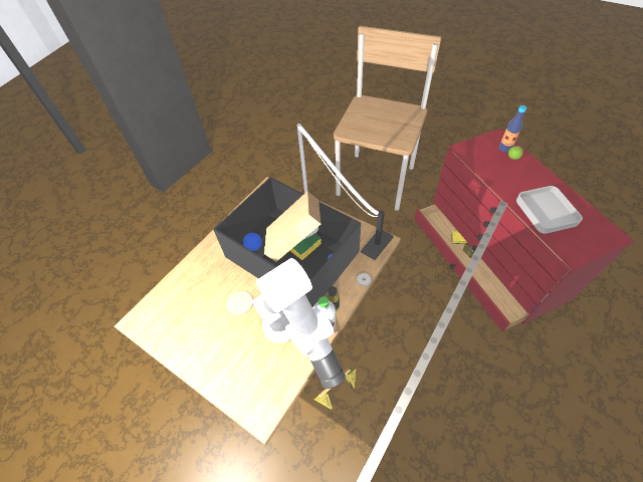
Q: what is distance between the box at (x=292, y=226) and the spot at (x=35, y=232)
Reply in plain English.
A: approx 2.04 m
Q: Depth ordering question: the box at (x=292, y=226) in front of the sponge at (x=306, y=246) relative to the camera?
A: yes
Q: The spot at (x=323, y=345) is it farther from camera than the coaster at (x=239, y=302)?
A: no
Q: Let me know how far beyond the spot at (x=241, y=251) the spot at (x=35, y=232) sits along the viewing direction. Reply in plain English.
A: About 1.07 m further away.
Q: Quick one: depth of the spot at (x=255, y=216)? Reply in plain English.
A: The camera is 1.46 m from the spot at (x=255, y=216).
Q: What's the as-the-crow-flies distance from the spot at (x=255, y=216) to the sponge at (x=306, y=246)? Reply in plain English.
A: Best guess: 0.24 m.
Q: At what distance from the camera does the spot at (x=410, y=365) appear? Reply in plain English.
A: Its depth is about 1.76 m.
